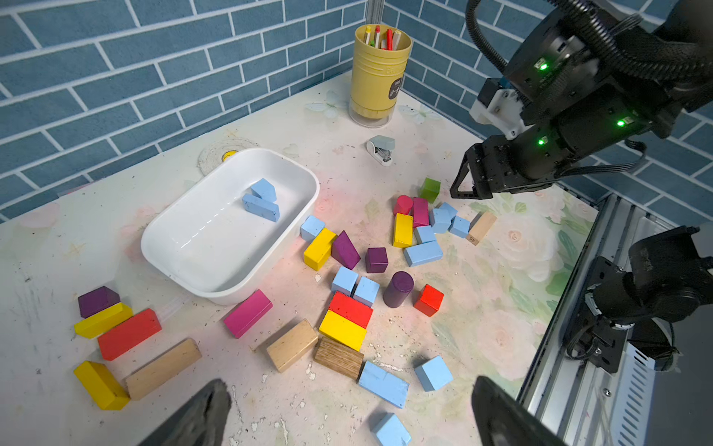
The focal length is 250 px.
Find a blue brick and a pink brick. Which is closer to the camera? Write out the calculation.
Blue brick: pixel (139, 47), depth ~ 39.6 cm
Pink brick: pixel (248, 312), depth ~ 33.8 cm
Depths: 33.8 < 39.6
Answer: pink brick
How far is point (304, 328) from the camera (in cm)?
31.9
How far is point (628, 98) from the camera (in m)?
0.20
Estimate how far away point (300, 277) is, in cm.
38.6
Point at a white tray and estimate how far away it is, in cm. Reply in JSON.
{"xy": [209, 243], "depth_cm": 39.6}
